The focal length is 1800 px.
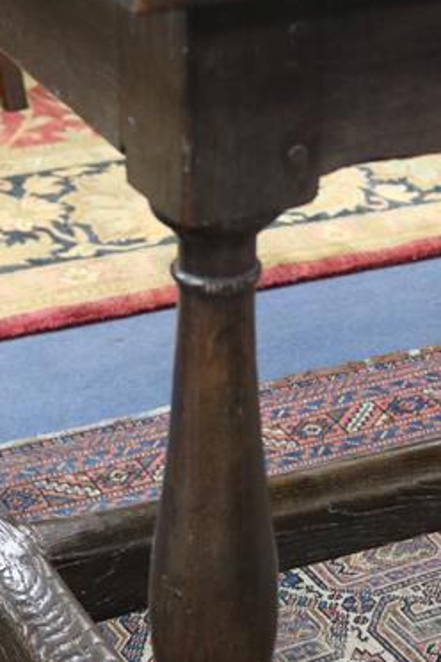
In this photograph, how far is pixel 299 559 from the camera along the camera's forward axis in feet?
5.84

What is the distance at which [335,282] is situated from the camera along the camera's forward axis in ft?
9.13

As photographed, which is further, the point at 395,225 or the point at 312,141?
the point at 395,225

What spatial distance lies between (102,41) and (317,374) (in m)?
1.32

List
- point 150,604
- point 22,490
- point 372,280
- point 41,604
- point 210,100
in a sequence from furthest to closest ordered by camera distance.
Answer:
point 372,280 > point 22,490 > point 41,604 > point 150,604 > point 210,100

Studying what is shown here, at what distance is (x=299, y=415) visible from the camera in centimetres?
233

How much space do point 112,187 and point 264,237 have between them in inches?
14.1

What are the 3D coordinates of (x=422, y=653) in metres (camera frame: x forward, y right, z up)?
(1.86, 0.21, -0.34)

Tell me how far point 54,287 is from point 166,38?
1681 millimetres

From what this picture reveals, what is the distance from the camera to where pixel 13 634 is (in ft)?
5.05

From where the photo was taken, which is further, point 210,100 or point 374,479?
point 374,479

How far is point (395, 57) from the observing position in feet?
3.66

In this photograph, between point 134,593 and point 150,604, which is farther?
point 134,593

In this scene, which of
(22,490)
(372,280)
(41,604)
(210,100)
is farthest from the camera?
(372,280)

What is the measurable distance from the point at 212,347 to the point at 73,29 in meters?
0.23

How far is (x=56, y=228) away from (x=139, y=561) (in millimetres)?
1303

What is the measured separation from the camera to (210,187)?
1.09 metres

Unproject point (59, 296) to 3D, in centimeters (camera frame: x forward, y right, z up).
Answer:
(269, -24, 5)

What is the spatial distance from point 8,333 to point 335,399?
50cm

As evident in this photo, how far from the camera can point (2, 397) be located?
7.90 ft

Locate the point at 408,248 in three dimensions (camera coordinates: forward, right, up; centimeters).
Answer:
(287, 30, 13)

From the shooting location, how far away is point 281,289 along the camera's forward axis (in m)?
2.75

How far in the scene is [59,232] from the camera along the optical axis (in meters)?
2.92
